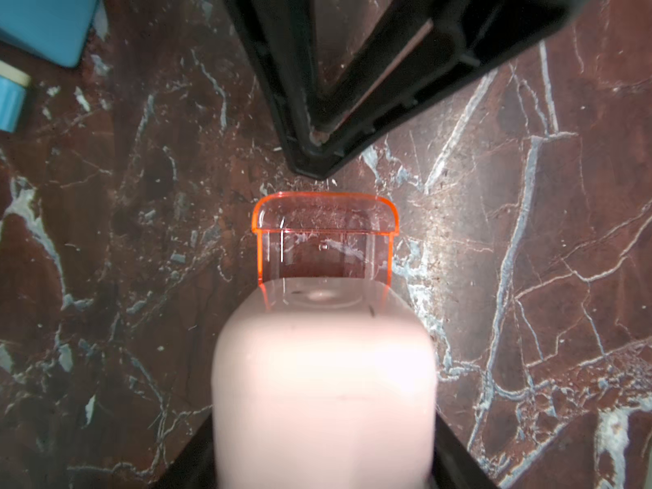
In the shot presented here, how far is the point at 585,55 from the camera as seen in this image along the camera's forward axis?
13.5 centimetres

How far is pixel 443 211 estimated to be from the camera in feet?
0.451

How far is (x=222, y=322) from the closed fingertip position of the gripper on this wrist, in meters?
0.067

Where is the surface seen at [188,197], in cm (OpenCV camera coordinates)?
(-6.7, -2.2, 13.3)

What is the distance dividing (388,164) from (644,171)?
0.129 metres

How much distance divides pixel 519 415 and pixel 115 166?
237mm

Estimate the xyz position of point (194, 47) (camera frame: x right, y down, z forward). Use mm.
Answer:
(-63, -88, 128)

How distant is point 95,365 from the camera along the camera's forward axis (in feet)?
0.449

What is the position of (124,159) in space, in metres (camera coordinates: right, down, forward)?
(-0.098, -0.039, 0.131)

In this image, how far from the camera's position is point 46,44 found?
0.363 feet

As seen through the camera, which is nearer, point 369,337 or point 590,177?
point 369,337

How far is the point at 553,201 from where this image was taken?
139 millimetres

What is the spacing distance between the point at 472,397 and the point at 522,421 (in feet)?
0.099

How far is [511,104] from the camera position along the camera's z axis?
135mm

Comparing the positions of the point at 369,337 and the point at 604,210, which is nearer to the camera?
the point at 369,337

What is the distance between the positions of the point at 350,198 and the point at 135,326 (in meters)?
0.123

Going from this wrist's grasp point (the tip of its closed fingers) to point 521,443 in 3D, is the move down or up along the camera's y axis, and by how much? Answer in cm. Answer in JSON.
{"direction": "down", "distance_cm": 4.9}

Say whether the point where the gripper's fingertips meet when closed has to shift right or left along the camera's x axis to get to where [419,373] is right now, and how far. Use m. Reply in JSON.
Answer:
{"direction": "right", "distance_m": 0.022}

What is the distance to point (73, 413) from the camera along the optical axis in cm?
13.8

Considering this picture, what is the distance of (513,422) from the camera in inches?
5.75

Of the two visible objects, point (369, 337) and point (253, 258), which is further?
point (253, 258)

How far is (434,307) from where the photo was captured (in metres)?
0.141

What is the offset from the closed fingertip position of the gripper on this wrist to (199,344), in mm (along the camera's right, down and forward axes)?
(-63, -2, 42)

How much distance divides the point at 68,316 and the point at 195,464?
0.124 meters

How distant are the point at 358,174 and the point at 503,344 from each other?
111 mm
